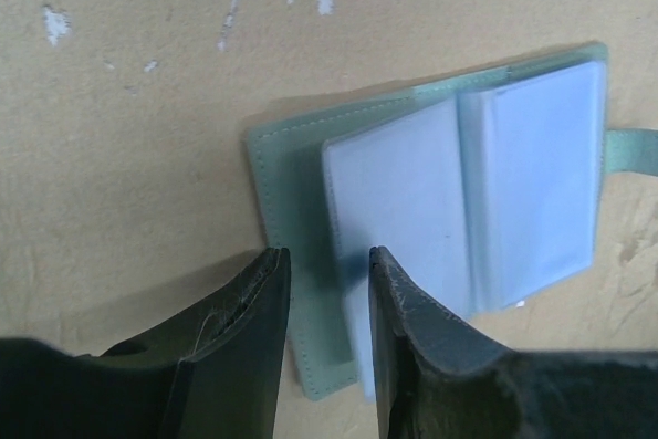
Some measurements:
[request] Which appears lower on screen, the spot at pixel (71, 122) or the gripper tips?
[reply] The gripper tips are lower in the picture.
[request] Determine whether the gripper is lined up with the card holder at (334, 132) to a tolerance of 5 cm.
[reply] Yes.
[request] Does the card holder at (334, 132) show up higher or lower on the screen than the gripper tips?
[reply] The card holder at (334, 132) is higher in the camera image.
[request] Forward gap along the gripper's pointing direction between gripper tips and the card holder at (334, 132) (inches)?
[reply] That'd be 1.3 in.
